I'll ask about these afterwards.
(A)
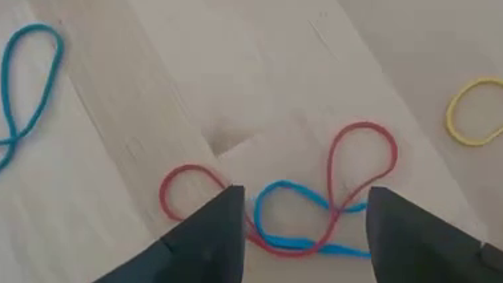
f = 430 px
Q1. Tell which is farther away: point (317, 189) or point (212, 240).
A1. Point (317, 189)

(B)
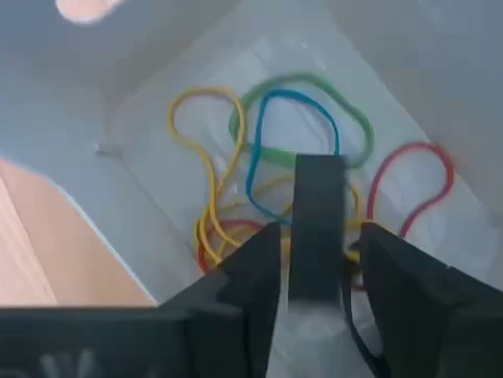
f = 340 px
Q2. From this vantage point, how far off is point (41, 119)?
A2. About 12 cm

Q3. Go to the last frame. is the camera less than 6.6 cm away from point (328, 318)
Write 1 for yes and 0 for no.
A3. 0

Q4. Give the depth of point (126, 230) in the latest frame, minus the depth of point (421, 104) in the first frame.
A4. -8 cm

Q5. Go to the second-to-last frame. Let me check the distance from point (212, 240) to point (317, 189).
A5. About 14 cm

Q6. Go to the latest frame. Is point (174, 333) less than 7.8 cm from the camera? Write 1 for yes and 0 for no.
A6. 1

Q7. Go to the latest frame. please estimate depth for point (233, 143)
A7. About 17 cm

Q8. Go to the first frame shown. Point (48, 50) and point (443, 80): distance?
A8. About 20 cm

